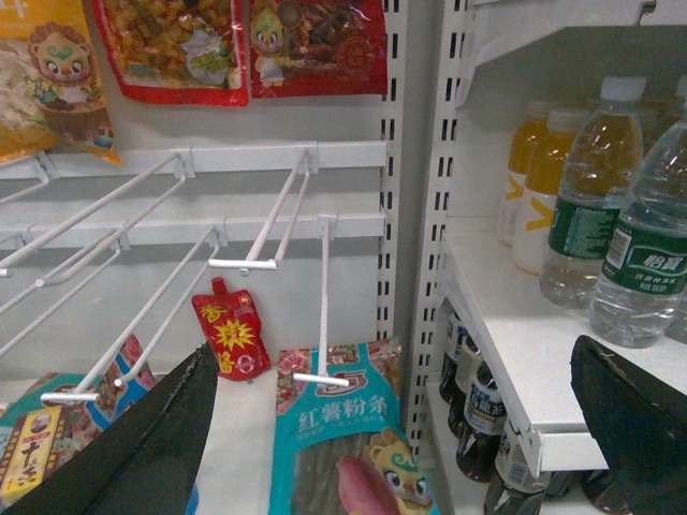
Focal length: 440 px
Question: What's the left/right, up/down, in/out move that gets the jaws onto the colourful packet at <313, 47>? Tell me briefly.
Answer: Approximately 4.6cm to the left, 3.8cm up and 42.1cm forward.

